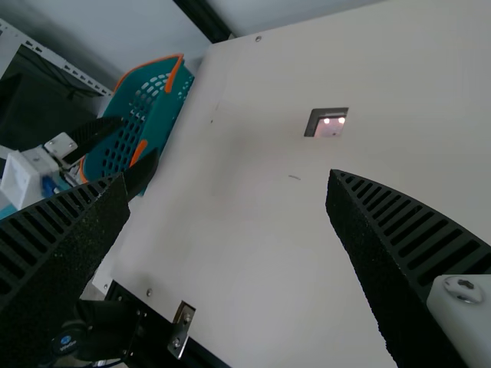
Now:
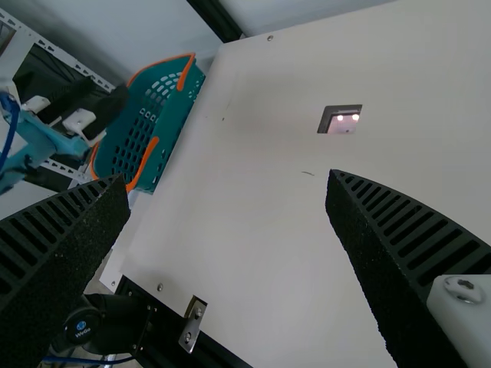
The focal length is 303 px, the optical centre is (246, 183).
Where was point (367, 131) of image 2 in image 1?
[354, 134]
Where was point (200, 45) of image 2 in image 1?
[189, 46]
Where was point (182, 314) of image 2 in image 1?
[171, 320]
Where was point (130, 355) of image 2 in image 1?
[120, 359]
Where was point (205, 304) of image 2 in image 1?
[194, 310]
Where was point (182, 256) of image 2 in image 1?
[171, 261]
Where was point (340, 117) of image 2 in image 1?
[326, 120]
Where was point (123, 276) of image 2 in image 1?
[114, 281]
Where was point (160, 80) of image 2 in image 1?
[150, 81]
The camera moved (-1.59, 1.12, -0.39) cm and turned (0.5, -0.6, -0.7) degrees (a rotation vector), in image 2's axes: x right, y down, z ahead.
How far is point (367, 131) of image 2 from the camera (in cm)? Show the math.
Same point in image 1: (354, 134)
Lens distortion: small
Corrected for the turn = (354, 134) rotated by (-0.5, 0.6, 0.7) degrees = (358, 138)
Shift in x = 358 − 367 = -9 px, too small to triangulate
Depth ≈ 43.2 cm
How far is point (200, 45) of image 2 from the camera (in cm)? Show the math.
Same point in image 1: (189, 46)
Lens distortion: small
Corrected for the turn = (189, 46) rotated by (-0.5, 0.6, 0.7) degrees = (194, 49)
Shift in x = 194 − 200 = -6 px, too small to triangulate
Depth ≈ 88.5 cm
